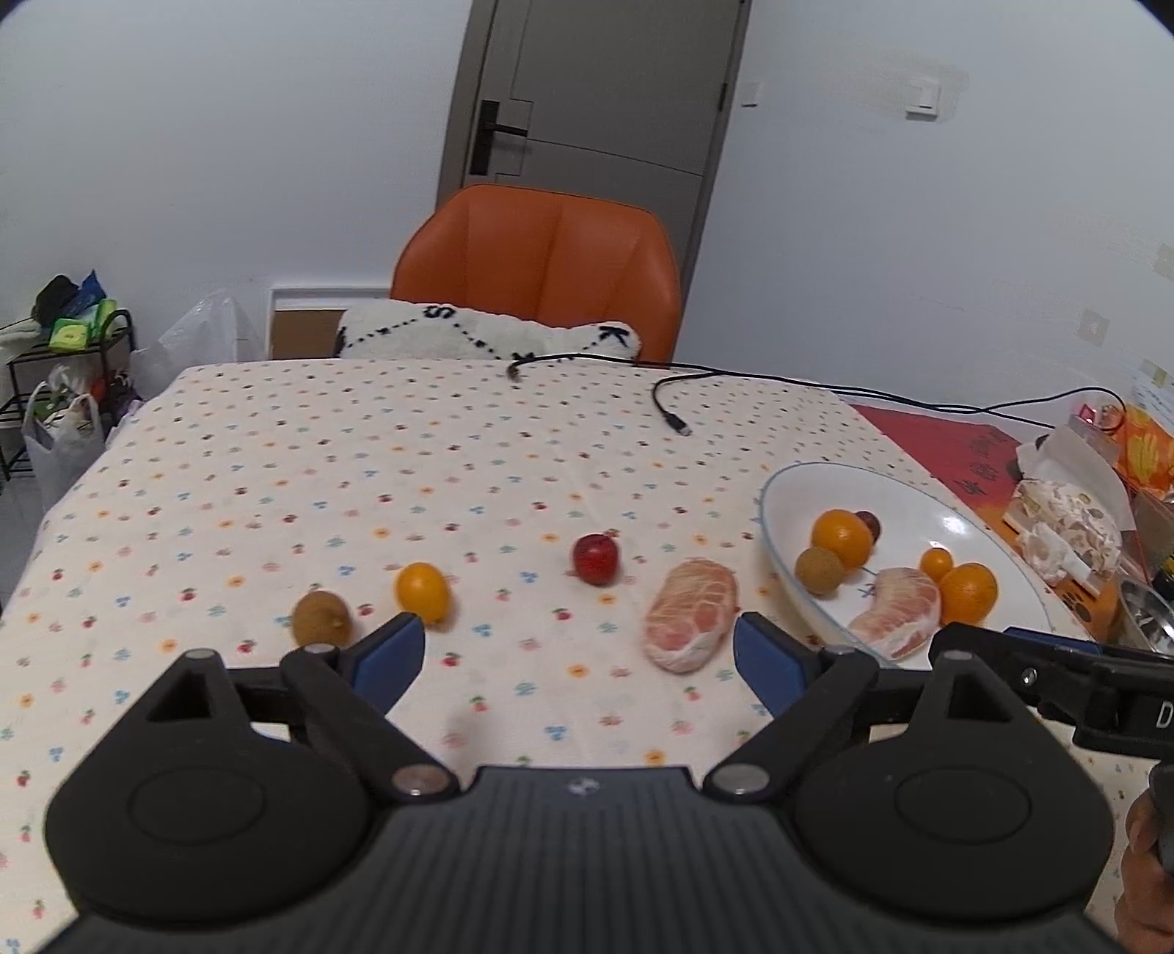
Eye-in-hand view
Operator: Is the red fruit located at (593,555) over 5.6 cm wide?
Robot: no
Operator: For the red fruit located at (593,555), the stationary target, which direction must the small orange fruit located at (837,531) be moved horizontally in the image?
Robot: left
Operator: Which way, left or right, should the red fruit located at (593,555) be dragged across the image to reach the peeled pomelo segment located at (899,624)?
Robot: right
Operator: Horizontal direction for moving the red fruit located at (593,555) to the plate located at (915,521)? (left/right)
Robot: right
